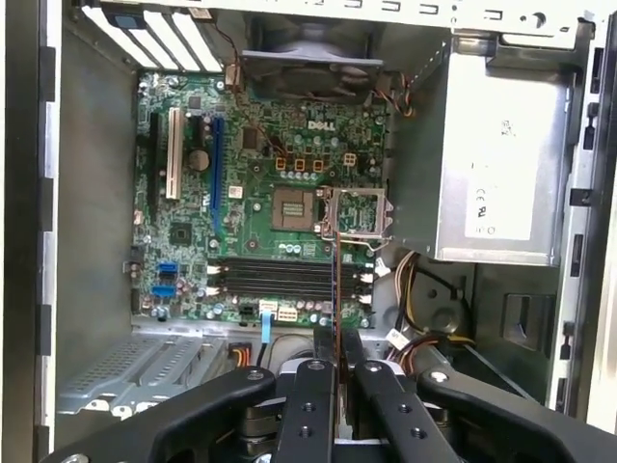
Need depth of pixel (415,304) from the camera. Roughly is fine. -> 40 centimeters or so.
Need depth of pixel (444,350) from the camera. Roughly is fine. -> 33 centimeters or so.
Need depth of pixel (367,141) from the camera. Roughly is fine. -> 38 centimeters or so.
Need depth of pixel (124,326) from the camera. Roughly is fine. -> 38 centimeters or so.
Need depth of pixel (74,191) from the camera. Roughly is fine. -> 29 centimeters or so.
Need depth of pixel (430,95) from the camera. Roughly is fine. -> 27 centimeters or so.
